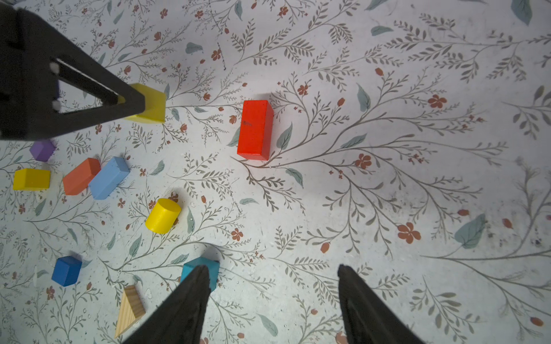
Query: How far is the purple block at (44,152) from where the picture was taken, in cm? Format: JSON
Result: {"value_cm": 34.1}
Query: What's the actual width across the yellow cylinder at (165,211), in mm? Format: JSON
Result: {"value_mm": 28}
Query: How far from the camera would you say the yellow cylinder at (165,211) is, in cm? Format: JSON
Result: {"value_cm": 23.1}
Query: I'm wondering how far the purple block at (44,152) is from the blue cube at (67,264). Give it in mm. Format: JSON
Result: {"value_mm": 201}
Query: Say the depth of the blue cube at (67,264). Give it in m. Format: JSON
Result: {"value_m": 0.279}
